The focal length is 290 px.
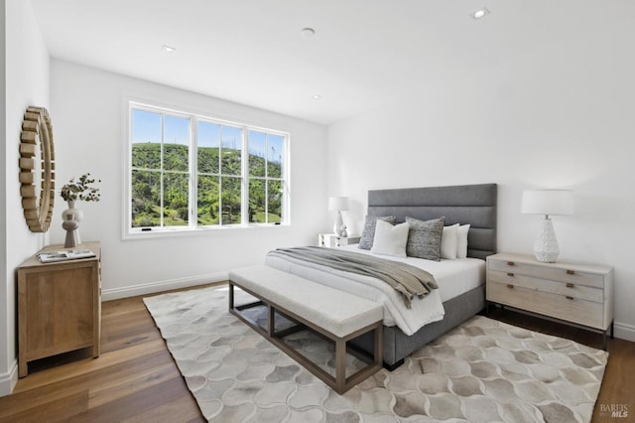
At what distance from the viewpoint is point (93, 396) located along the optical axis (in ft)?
5.82

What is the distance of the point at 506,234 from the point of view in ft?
10.7

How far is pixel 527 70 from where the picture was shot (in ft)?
10.1

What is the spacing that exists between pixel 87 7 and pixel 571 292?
463 centimetres

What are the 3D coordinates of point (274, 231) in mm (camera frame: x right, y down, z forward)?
(-733, 345, 4941)

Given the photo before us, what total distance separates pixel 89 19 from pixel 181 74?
1.05m

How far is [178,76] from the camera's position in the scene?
3541 millimetres

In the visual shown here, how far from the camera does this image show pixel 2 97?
1.74 meters

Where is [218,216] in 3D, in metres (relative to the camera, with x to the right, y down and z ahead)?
(-1.49, 0.08, 4.38)

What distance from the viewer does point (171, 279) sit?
3881 mm

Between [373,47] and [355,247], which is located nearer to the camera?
[373,47]

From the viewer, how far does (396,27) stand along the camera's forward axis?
255cm

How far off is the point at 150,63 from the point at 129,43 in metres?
0.38

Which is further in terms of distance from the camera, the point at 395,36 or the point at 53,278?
the point at 395,36

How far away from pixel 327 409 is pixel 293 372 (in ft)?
1.38

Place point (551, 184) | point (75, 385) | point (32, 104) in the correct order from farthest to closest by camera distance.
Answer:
1. point (551, 184)
2. point (32, 104)
3. point (75, 385)

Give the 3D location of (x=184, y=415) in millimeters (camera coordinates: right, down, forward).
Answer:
(-738, 1128, 1609)

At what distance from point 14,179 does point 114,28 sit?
5.17 feet

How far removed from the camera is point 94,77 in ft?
11.0

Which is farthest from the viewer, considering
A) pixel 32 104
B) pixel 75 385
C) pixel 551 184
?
pixel 551 184

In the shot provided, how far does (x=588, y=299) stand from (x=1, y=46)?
176 inches

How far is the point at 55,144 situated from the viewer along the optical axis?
3141mm

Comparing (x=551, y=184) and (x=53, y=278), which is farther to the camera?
(x=551, y=184)
